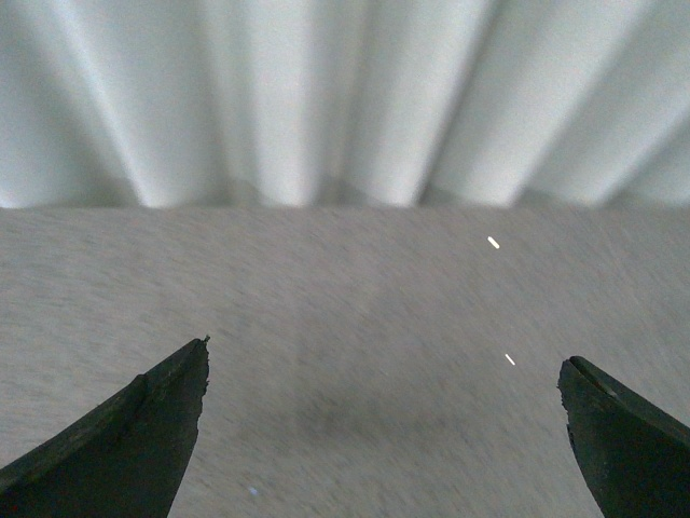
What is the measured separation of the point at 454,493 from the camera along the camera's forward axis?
0.333 meters

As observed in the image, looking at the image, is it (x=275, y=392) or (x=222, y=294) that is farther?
(x=222, y=294)

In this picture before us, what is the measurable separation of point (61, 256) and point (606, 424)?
46.7cm

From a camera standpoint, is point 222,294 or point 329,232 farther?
point 329,232

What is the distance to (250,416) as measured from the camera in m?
0.349

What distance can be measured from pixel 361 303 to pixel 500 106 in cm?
22.0

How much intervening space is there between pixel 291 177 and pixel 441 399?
25.4cm

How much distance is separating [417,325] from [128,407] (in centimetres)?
36.0

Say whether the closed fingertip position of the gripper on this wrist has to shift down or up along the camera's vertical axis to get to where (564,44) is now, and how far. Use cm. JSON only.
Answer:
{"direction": "up", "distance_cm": 18.9}

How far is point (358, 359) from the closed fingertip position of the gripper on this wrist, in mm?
294

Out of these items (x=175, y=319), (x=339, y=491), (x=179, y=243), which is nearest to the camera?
(x=339, y=491)

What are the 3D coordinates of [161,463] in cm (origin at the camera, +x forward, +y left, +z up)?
(8.0, 3.4, -3.7)

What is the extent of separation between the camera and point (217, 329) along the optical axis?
390 mm

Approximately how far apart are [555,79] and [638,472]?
1.153ft

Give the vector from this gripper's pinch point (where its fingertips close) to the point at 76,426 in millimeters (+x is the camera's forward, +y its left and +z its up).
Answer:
(-30, 54, -6)

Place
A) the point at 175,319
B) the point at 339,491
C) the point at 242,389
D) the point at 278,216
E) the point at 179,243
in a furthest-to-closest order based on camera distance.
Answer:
the point at 278,216 → the point at 179,243 → the point at 175,319 → the point at 242,389 → the point at 339,491

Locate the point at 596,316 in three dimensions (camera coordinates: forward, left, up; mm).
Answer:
(447, -264, -53)

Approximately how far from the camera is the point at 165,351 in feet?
1.222

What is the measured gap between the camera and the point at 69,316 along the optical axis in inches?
14.98

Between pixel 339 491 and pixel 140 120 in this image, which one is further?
pixel 140 120

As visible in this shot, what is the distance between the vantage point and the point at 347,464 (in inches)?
13.22

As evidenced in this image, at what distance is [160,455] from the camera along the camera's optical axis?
79 millimetres

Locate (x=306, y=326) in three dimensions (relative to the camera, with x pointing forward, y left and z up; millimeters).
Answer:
(403, 35, -57)

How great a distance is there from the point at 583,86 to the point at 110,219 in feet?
1.514

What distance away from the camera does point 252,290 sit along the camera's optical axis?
16.47 inches

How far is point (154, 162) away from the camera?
404 millimetres

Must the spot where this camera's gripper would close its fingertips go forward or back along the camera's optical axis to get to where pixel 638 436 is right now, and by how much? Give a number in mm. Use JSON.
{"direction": "back", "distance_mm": 27}
